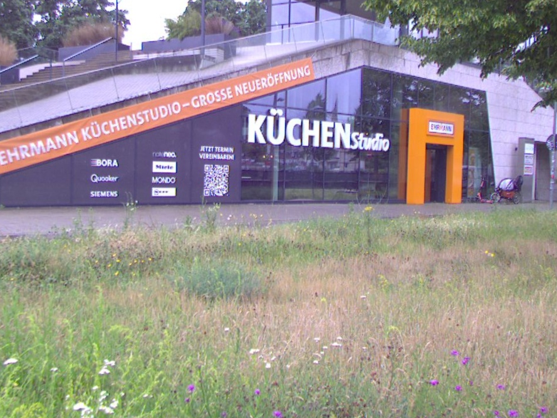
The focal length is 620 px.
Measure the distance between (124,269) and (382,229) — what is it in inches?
255

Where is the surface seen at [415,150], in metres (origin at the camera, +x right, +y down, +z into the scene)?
(5.82, -2.42, 27.06)

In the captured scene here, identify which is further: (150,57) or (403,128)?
(403,128)

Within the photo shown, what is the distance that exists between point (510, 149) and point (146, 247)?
95.9 ft

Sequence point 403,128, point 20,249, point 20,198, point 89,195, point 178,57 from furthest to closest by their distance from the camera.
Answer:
1. point 403,128
2. point 178,57
3. point 89,195
4. point 20,198
5. point 20,249

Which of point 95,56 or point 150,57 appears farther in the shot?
point 95,56

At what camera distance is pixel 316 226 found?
11.7m

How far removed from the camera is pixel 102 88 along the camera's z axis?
20.5m

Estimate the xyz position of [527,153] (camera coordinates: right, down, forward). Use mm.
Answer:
(13044, -2836, 33653)

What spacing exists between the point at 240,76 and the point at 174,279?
15.5 m

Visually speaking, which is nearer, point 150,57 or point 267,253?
point 267,253

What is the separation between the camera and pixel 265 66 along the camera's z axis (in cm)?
2143

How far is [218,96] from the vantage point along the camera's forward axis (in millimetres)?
20244

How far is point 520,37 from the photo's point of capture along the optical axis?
34.5ft

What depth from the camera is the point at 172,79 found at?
67.2ft

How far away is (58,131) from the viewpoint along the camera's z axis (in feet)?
55.0

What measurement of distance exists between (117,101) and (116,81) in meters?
4.31

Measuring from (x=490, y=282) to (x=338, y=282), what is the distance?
1.87 meters

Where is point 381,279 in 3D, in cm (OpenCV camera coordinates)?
(123, 81, 757)

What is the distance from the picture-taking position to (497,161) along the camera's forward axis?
3288cm

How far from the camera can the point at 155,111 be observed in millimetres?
18735

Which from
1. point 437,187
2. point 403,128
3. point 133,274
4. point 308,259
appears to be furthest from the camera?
point 437,187

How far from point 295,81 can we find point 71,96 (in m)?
7.89
